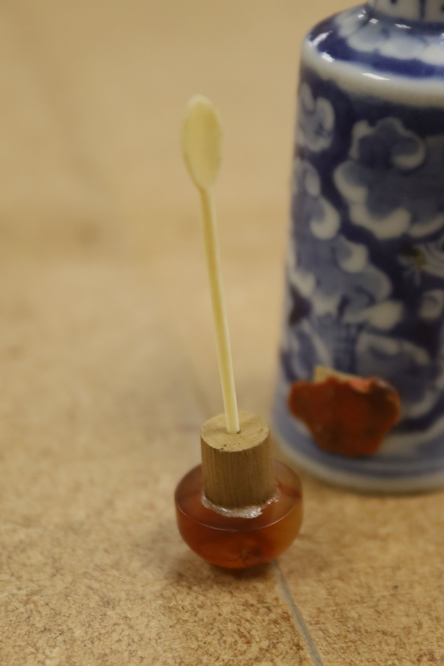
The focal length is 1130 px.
grip width for the wooden peg (millimeters)	10
breadth of the amber colored bead at column 235, row 529 (millimeters)	18
which bigger the cream colored spatula or the orange ceramic shard	cream colored spatula
the orange ceramic shard vs the cream colored spatula farther	orange ceramic shard
the amber colored bead at column 235, row 529 depth estimate (millimeters)	161
